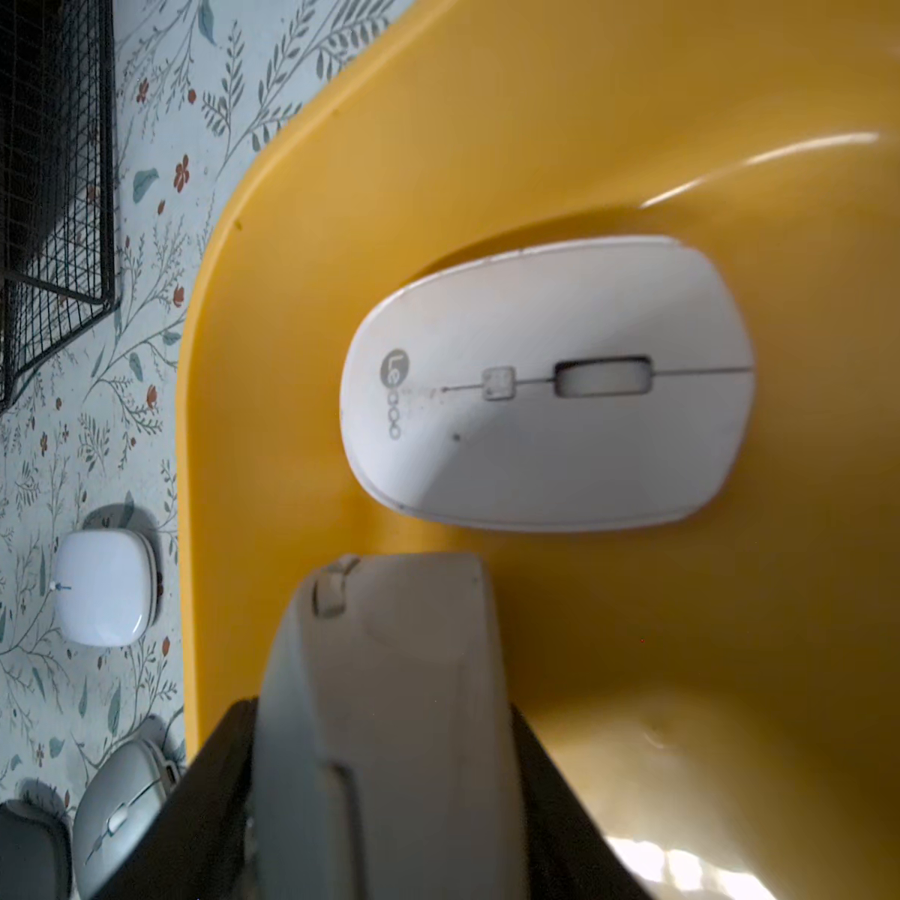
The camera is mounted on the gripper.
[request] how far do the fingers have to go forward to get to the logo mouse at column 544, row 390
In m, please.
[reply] 0.032 m.
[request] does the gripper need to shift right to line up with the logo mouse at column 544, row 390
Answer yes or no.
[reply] Yes.
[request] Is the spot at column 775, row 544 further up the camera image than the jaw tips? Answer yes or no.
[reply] Yes.
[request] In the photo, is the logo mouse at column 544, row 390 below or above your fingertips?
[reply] Above.
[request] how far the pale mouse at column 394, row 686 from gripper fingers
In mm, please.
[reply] 30 mm.
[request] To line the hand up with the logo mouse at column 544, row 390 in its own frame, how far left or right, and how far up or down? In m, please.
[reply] Right: 0.033 m / up: 0.051 m.
